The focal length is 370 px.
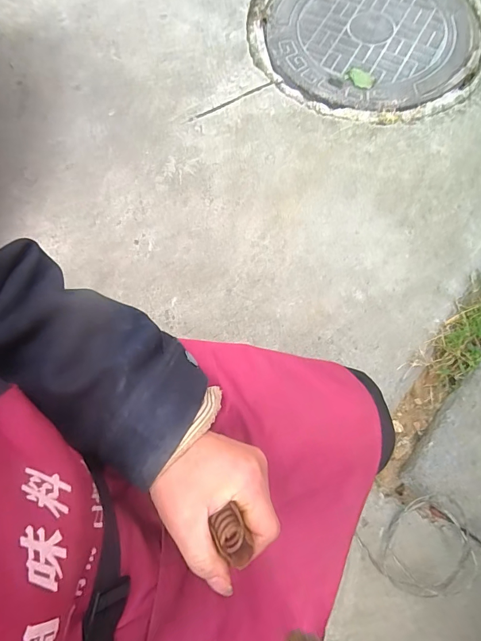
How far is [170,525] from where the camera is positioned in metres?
0.251

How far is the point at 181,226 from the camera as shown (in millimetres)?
877

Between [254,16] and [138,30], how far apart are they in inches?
13.54

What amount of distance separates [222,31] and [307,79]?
0.933 ft

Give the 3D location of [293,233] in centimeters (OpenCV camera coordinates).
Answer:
(12.4, -20.3, 86.3)

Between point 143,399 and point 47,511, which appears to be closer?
point 47,511

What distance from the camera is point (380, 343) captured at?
2.517 ft

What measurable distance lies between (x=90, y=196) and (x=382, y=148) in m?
0.738

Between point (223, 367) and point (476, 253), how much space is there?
709 mm

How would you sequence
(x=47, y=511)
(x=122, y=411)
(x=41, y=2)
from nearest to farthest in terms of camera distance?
1. (x=47, y=511)
2. (x=122, y=411)
3. (x=41, y=2)

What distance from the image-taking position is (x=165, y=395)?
288 mm

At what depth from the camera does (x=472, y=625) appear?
61.7cm

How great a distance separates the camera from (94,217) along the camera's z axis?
903mm

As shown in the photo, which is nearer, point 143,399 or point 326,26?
point 143,399

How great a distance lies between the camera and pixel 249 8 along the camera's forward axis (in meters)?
1.106

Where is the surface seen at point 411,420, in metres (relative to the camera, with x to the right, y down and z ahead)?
(0.357, 0.209, 0.753)

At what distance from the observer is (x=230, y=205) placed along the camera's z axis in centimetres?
88.9

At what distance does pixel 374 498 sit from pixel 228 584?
0.524 meters

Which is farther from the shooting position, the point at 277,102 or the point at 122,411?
the point at 277,102

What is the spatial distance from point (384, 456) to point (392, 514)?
0.951ft

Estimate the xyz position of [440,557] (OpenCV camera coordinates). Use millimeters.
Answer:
(365, 433, 654)

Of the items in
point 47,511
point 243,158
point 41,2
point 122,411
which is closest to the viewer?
point 47,511

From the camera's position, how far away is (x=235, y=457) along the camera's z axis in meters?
0.272
